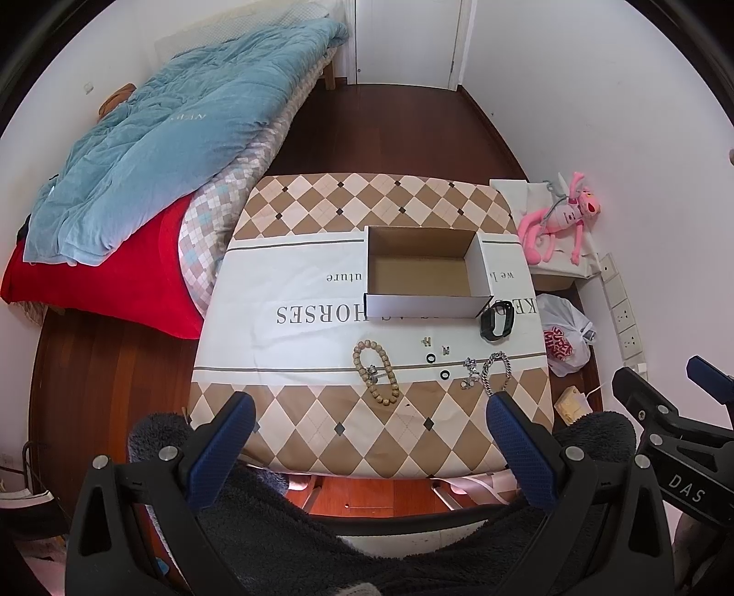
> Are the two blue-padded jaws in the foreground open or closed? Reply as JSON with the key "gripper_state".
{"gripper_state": "open"}
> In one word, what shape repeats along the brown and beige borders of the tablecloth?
Diamonds
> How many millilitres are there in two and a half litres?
There are 2,500 millilitres in two and a half litres.
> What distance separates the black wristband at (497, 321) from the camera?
Seen from the camera, the black wristband at (497, 321) lies at a depth of 42.9 centimeters.
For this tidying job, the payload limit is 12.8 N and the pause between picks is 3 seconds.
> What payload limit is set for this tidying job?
The payload limit is 12.8 N.
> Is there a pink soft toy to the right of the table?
Yes, there is.
